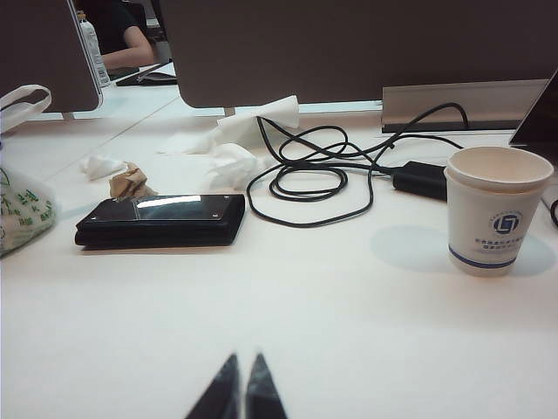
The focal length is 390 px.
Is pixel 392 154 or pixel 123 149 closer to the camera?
pixel 392 154

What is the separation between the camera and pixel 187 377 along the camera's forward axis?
0.922 feet

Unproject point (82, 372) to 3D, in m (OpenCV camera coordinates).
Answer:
(-0.151, 0.119, 0.294)

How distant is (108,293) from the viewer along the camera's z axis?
0.371 m

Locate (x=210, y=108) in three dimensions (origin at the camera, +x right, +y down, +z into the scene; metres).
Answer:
(-0.178, -0.239, 0.930)

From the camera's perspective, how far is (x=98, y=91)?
2.930 ft

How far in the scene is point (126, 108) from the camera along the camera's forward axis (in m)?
1.008

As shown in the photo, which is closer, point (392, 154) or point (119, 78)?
point (392, 154)

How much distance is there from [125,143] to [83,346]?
524 millimetres

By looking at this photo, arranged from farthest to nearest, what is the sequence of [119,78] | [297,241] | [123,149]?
[119,78]
[123,149]
[297,241]

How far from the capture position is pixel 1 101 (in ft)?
1.358

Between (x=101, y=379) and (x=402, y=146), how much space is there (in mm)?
510

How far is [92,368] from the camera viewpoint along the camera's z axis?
29.6 cm

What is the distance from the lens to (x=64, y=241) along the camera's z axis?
0.461m

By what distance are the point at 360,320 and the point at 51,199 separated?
1.374 feet

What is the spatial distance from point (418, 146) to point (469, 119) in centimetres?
17.0

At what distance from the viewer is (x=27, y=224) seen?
0.458m

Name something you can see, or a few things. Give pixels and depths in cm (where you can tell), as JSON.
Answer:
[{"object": "coiled cables", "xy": [305, 170]}, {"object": "black wallet-like case", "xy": [161, 221], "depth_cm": 42.7}]
